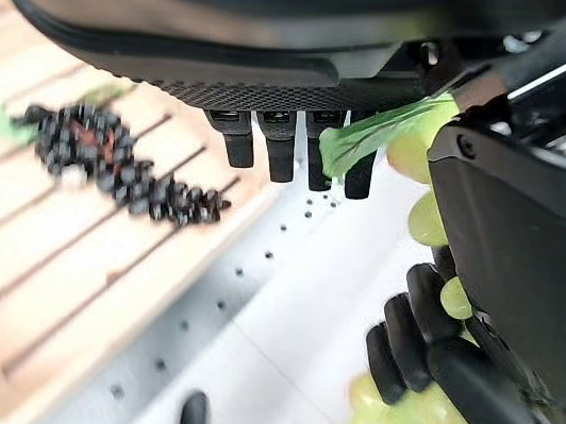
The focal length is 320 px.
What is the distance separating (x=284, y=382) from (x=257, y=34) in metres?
0.958

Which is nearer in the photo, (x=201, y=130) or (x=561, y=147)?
(x=561, y=147)

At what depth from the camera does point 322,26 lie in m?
0.062

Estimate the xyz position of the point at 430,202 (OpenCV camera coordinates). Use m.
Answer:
(0.065, -0.004, 0.140)

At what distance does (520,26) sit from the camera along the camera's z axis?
5.9cm

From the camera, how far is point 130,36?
0.225 ft

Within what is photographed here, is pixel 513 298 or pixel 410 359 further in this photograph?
pixel 410 359

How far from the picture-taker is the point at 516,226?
2.81 inches

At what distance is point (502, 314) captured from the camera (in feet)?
0.298

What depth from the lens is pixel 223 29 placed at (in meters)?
0.065

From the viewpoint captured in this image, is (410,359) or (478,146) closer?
(478,146)

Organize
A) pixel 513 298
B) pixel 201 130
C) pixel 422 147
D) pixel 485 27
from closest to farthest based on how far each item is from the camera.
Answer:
pixel 485 27 < pixel 513 298 < pixel 422 147 < pixel 201 130

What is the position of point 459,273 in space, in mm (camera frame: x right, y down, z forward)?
(58, 20, 105)

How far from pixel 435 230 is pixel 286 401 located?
891 millimetres

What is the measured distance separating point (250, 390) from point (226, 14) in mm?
956

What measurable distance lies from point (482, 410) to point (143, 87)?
0.396 m

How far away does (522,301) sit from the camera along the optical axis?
81 mm

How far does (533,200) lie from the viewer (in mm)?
66

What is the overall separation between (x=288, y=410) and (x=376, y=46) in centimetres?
98.4

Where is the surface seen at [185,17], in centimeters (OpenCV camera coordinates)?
(-1.9, -3.8, 6.3)

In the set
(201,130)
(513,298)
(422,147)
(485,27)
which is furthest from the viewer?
(201,130)

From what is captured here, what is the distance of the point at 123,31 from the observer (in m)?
0.068

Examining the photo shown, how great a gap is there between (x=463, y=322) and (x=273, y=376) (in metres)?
0.863
